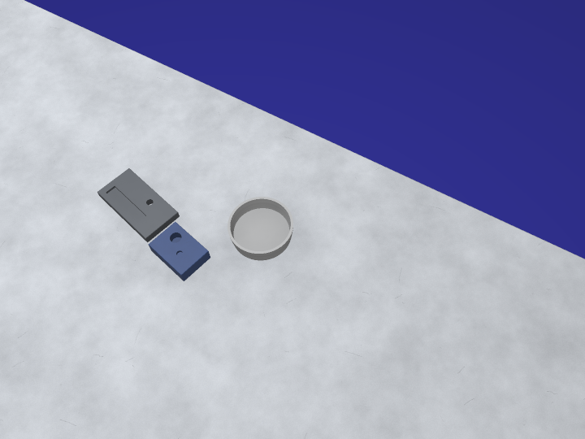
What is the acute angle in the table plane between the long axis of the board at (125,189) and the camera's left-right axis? 44°
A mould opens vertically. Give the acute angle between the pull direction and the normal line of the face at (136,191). 0°
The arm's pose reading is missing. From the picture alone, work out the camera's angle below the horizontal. 59°
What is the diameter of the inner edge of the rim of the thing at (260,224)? 3 inches
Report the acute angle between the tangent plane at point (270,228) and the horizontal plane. 0°
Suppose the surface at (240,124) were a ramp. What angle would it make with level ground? 0°
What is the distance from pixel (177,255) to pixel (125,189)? 5 inches
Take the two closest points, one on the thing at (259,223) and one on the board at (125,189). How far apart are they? 3 inches
